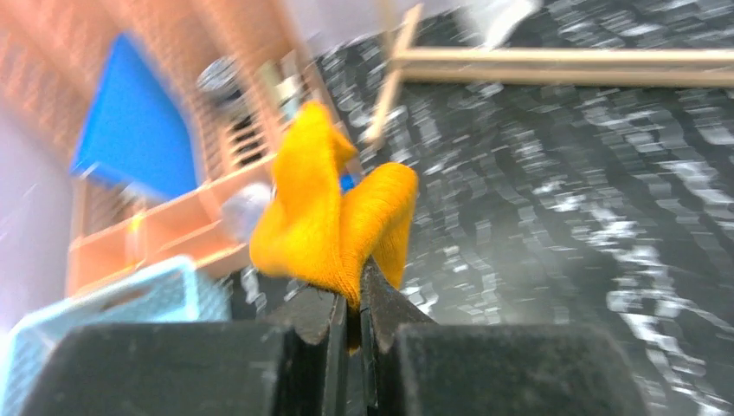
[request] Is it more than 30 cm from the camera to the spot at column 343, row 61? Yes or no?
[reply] yes
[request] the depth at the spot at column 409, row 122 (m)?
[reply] 0.503
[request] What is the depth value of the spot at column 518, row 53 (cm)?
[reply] 46.5
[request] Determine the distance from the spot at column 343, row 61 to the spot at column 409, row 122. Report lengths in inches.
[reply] 6.9
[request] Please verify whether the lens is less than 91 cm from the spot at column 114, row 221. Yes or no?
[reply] yes
